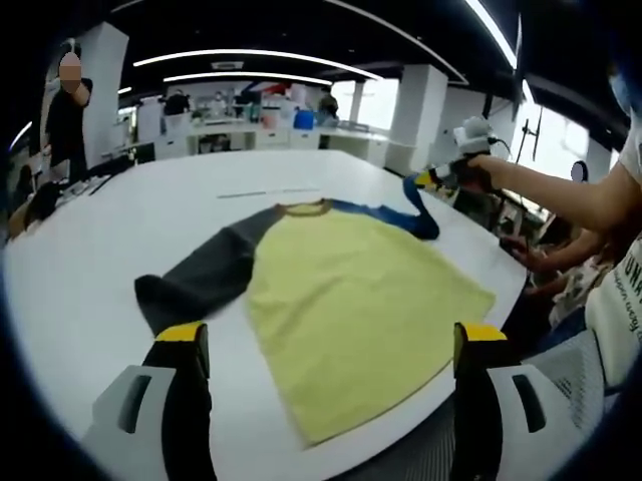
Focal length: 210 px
Query: Distance of the white desk at (x=150, y=216) from the lens in cm? Reply in plain English.
Result: Depth: 36.1cm.
Query: Distance of pixel (x=413, y=146) from the lens in cm? Reply in plain English.
Result: Depth: 359.9cm.
Query: Distance of the yellow raglan shirt at (x=351, y=296) from the lens in cm? Reply in plain English.
Result: Depth: 27.9cm.
Query: Distance of pixel (x=388, y=317) from the lens in cm? Reply in plain English.
Result: Depth: 25.5cm.
Query: Distance of pixel (x=241, y=210) from the lens in cm? Reply in plain English.
Result: Depth: 43.9cm.
